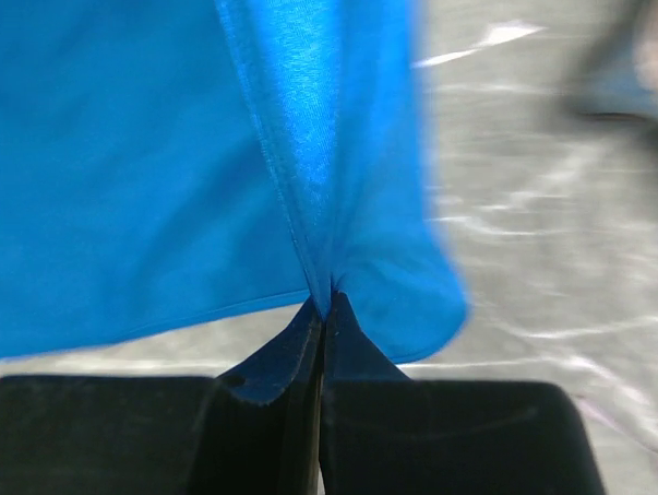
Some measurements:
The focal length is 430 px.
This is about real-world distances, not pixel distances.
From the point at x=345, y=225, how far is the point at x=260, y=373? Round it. It comes to 17 cm.
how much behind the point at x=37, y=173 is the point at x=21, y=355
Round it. That's about 4 cm.
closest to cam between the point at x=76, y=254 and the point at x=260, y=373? The closer one is the point at x=260, y=373.
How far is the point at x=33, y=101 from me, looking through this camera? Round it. 22 cm, roughly.
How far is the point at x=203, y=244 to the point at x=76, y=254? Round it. I get 7 cm.
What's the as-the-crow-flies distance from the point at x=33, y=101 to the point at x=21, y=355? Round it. Estimated: 15 cm.
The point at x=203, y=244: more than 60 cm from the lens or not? no
